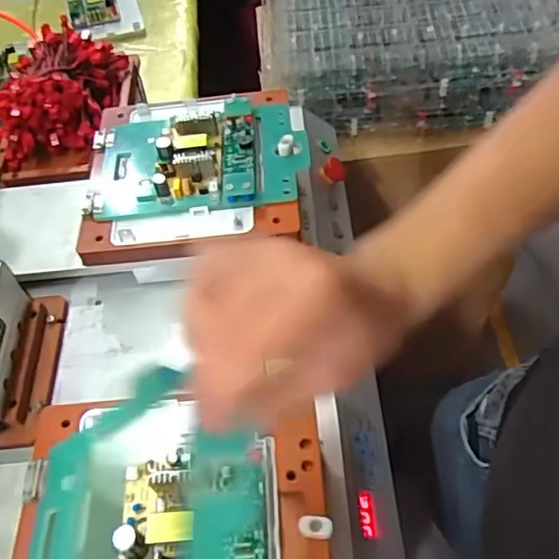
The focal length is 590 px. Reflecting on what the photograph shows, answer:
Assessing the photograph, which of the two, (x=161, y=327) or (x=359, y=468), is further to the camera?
(x=161, y=327)

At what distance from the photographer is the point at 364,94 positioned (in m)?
0.756

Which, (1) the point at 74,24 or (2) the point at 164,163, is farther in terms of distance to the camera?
(1) the point at 74,24

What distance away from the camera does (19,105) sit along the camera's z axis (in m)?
0.627

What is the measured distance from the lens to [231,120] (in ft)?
1.897

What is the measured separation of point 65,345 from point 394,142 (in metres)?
0.508

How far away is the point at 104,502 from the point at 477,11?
2.363 feet

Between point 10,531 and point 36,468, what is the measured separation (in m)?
0.065

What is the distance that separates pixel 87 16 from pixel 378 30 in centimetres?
58.8

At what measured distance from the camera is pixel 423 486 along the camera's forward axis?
1307mm

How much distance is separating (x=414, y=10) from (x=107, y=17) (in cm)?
59.3

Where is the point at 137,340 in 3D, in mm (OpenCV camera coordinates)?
(-128, 55, 533)

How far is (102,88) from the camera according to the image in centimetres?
69.4

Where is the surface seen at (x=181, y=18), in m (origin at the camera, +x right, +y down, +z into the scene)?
(-0.180, -0.483, 1.075)

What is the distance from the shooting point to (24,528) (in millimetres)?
380

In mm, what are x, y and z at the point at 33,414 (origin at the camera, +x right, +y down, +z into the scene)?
(-202, 110, 486)

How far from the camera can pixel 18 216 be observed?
0.597m

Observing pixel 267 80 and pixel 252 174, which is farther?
pixel 267 80

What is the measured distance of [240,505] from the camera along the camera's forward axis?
0.372 m

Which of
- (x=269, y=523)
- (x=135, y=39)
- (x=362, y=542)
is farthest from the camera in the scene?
(x=135, y=39)

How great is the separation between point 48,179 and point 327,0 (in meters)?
0.460

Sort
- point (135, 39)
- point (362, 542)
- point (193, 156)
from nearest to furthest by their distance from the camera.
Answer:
1. point (362, 542)
2. point (193, 156)
3. point (135, 39)

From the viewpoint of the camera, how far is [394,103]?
778 millimetres
